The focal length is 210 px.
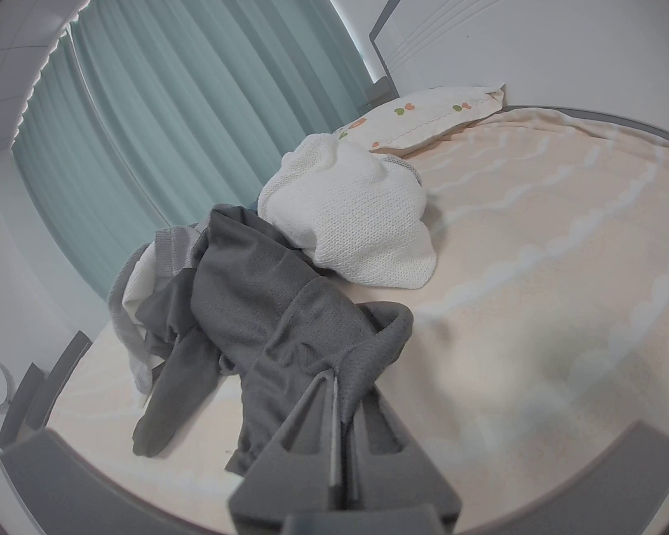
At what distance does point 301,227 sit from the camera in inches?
6.31

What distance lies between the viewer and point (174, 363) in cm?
14.4

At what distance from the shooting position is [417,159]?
13.89 inches

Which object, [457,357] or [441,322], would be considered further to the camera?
[441,322]

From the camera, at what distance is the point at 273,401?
4.27 inches

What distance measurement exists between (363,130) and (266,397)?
1.573 ft

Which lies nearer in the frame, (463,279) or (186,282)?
(463,279)

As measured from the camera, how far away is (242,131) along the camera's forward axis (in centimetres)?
110.4

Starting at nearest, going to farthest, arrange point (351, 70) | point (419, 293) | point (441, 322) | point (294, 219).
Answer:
point (441, 322), point (419, 293), point (294, 219), point (351, 70)

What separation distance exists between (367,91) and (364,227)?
136.8 centimetres

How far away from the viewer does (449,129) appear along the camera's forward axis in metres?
0.363

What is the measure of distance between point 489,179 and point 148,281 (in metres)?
0.413

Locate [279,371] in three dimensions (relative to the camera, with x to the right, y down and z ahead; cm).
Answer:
(-3.2, 6.1, 11.7)

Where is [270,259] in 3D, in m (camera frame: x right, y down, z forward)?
(-0.042, -0.005, 0.136)

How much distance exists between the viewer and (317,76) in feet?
3.252

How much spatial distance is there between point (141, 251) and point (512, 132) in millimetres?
574

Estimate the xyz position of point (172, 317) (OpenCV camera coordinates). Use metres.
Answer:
(-0.145, 0.046, 0.161)

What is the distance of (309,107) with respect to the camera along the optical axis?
109.0 cm

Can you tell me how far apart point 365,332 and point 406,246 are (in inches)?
2.67

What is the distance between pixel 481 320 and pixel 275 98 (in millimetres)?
1437

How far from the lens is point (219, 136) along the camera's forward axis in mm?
1096

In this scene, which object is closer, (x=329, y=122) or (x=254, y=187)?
(x=329, y=122)

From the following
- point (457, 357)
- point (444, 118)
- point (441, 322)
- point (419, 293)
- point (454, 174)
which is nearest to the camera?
point (457, 357)
